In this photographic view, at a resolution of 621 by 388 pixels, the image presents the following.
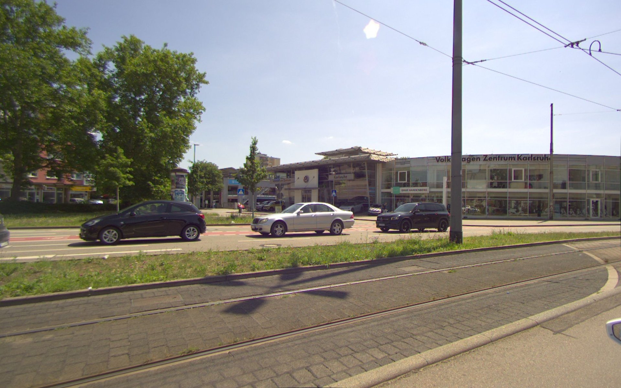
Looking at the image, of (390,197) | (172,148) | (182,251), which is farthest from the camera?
(390,197)

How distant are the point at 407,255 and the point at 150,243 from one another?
7868 millimetres

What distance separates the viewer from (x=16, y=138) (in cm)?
3037

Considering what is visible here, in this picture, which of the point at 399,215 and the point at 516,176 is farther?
the point at 516,176

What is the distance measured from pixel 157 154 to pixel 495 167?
41780 mm

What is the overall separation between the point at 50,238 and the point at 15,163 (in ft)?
89.2

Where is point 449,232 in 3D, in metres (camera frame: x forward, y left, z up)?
(10.69, -4.59, -1.17)

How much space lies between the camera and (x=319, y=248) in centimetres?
870

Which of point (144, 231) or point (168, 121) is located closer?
point (144, 231)

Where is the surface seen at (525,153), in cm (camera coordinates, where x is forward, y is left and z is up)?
(3675, -2449, 480)

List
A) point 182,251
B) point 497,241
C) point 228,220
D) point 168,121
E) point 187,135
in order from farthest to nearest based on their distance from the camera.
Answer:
point 187,135 → point 168,121 → point 228,220 → point 497,241 → point 182,251

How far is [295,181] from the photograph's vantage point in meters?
52.0

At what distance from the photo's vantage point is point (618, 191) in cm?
3892

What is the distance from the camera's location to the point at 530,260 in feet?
26.9

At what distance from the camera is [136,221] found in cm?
1071

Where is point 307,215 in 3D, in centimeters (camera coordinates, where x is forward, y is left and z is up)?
(1432, 24, -81)

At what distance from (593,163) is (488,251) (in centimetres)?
4112

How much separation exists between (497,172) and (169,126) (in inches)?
1590

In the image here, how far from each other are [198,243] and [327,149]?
47649 millimetres

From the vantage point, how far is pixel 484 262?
7811 millimetres

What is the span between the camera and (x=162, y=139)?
32.4m

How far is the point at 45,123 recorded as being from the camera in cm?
3494

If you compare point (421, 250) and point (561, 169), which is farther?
point (561, 169)
